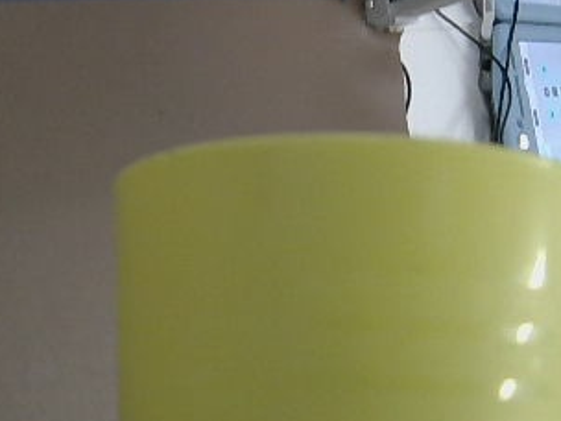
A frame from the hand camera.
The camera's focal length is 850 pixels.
As the crow flies, the surface at <54, 72> to the surface at <202, 250> is 34.7 centimetres.
Judging by eye, the surface at <28, 23> is 42.6 centimetres from the camera.
The surface at <202, 250> has a depth from the camera of 11.1 centimetres.
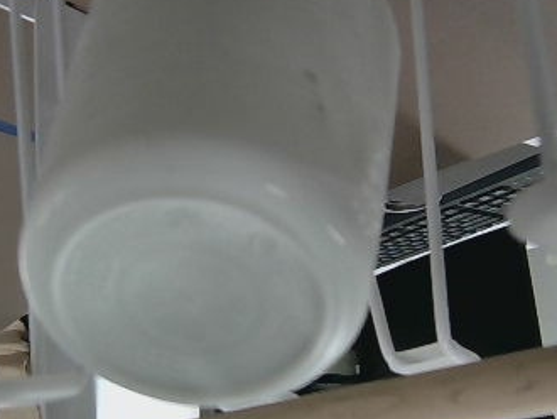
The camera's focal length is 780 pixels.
As the crow flies, the surface at <147, 100> to the surface at <324, 418> is 9.6 centimetres.
Judging by eye, the surface at <267, 188> is 10.8 centimetres from the camera.
The surface at <324, 418> has a depth from the camera of 18.1 centimetres.
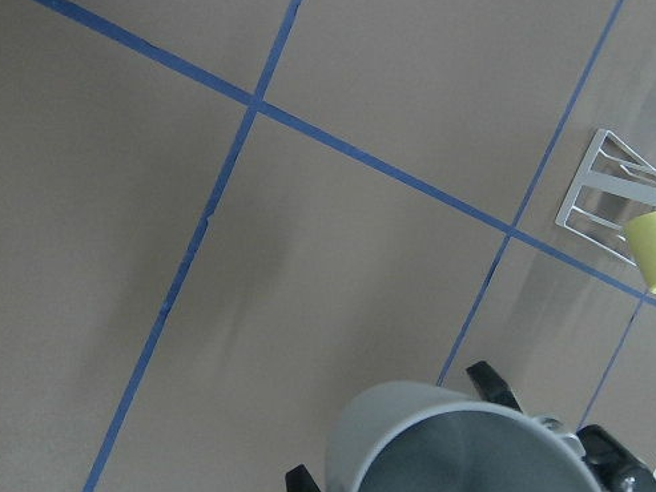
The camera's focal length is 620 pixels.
As the crow flies, the surface at <624, 406> to the surface at <25, 32> is 109.9 centimetres.
Judging by eye, the surface at <7, 9> is 37.8 centimetres from the camera.
The surface at <12, 277> has a depth from the camera of 43.5 centimetres.
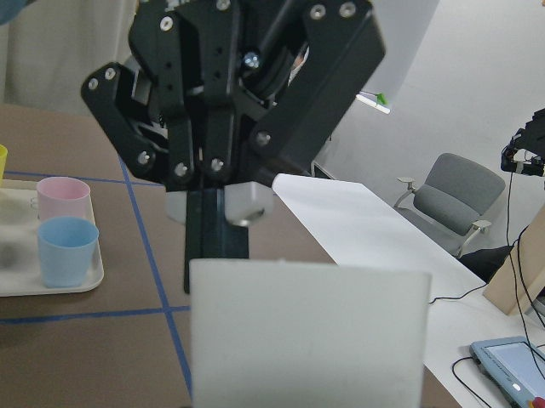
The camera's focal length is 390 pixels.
As the crow flies, the surface at <205, 88> to the surface at <306, 188> is 136.4 centimetres.
Judging by eye, the surface at <341, 18> is 13.1 centimetres from the camera.
The surface at <320, 181> has a depth from the camera of 162.4 centimetres.
